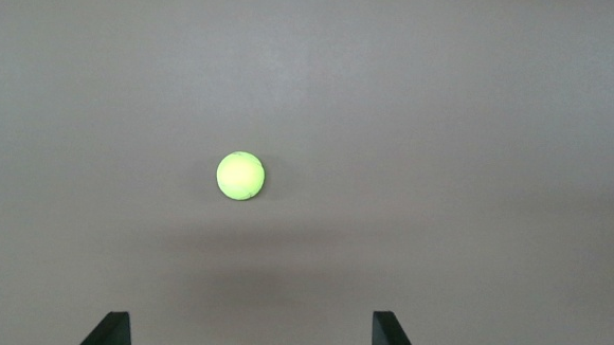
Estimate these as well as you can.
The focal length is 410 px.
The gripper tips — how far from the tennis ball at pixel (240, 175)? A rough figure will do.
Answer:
39 cm
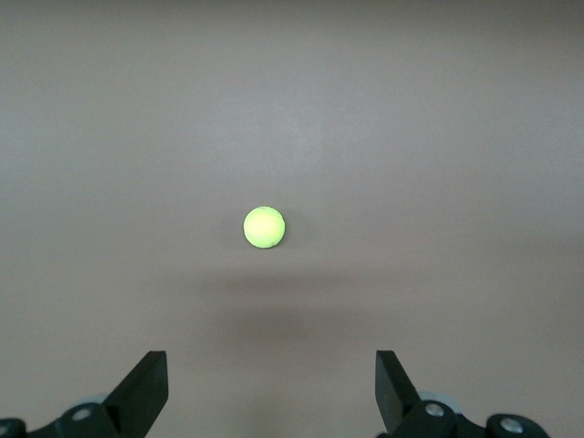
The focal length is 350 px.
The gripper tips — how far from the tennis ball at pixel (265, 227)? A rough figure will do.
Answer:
39 cm
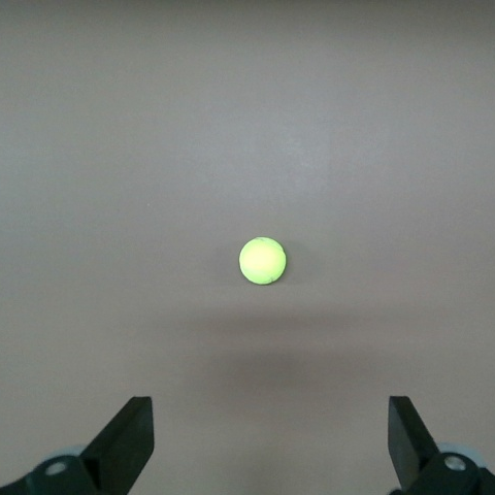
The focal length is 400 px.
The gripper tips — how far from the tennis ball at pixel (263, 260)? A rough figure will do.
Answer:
39 cm
